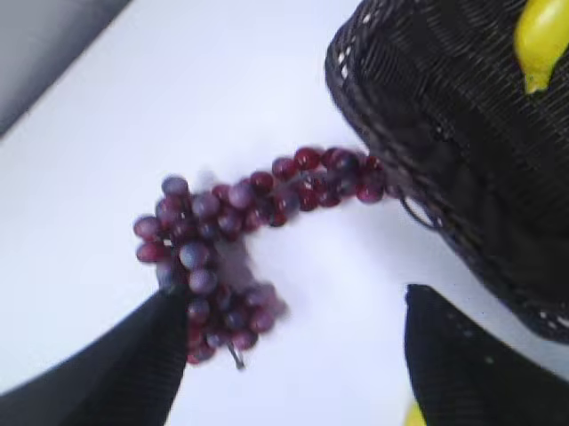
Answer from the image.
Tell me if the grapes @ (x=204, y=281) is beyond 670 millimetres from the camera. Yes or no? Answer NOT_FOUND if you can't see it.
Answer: no
